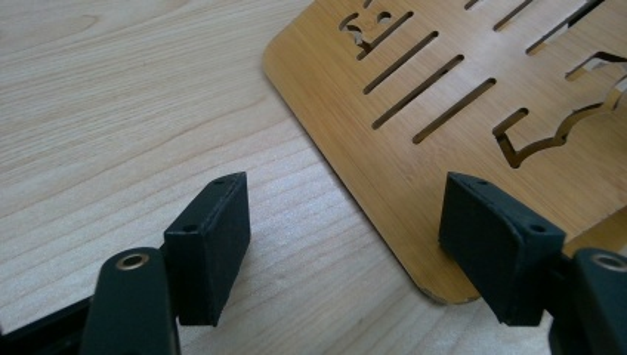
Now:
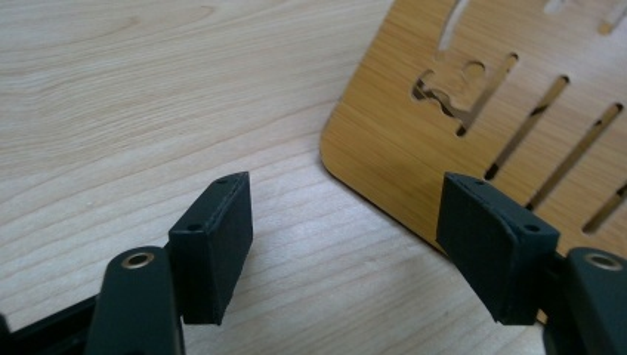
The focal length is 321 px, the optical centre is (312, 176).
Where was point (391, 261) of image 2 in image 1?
[301, 275]
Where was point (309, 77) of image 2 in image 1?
[210, 87]
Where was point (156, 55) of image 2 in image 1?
[26, 75]
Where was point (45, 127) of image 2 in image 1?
out of view
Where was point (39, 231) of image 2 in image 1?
out of view
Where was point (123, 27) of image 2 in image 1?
out of view
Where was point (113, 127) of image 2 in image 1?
out of view
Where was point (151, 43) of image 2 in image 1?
[20, 61]
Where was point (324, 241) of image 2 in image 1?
hidden
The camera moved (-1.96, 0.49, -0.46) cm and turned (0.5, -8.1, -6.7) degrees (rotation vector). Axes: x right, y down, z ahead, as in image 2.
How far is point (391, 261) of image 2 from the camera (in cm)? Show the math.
Same point in image 1: (301, 275)
Lens distortion: small
Without the rotation = (301, 275) rotated by (-0.5, 8.1, 6.7) degrees = (335, 279)
Shift in x = 335 - 391 = -56 px
Pixels from centre = 335 - 312 = 23 px
Depth = (focal length * move right - pixels from centre * move ahead) / shift = (321 * (-1.96) - 23 * (-0.46)) / (-56) = (-629.16 - (-10.58)) / (-56) = -618.58 / (-56) = 11.0 cm
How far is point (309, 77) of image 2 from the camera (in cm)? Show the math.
Same point in image 1: (210, 87)
Lens distortion: small
Without the rotation = (210, 87) rotated by (-0.5, 8.1, 6.7) degrees = (269, 84)
Shift in x = 269 - 309 = -40 px
Pixels from centre = 269 - 312 = -43 px
Depth = (focal length * move right - pixels from centre * move ahead) / shift = (321 * (-1.96) - (-43) * (-0.46)) / (-40) = (-629.16 - 19.78) / (-40) = -648.94 / (-40) = 16.2 cm
